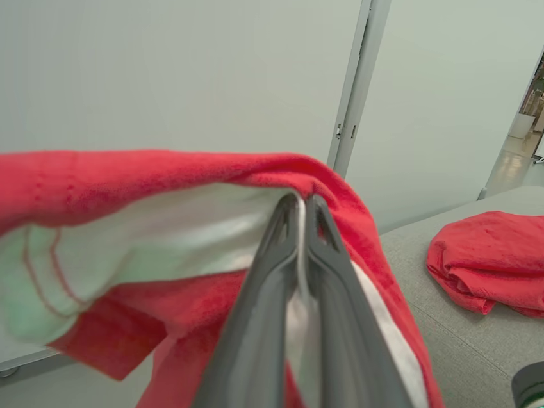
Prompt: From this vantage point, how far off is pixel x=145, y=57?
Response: About 45.1 cm

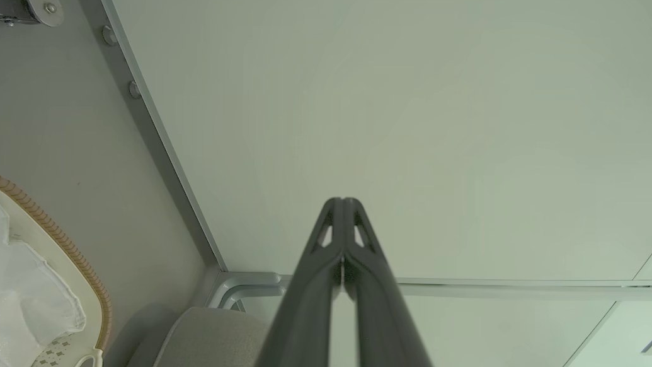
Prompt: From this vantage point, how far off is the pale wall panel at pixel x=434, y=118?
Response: About 56.2 cm

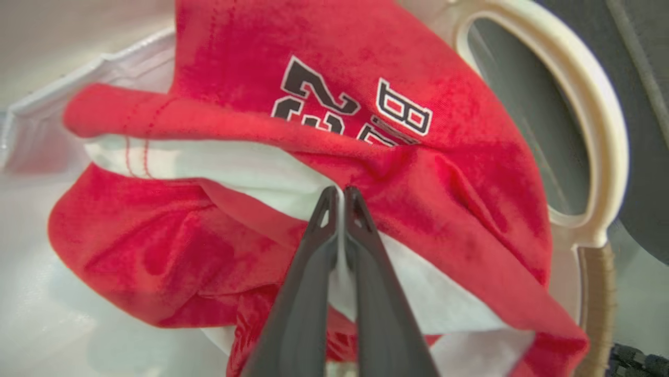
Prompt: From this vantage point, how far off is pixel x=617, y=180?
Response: About 8.8 cm

